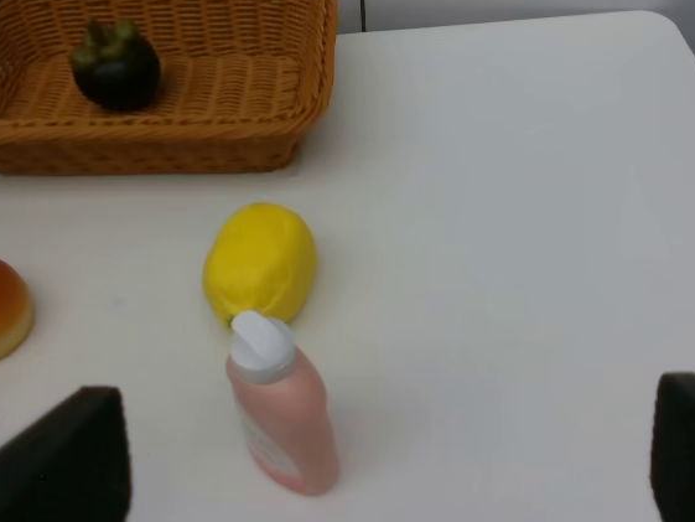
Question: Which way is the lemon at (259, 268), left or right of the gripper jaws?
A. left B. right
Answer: A. left

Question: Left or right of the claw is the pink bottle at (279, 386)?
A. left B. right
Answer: A. left

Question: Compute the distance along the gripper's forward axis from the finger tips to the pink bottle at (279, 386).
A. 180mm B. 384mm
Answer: A. 180mm

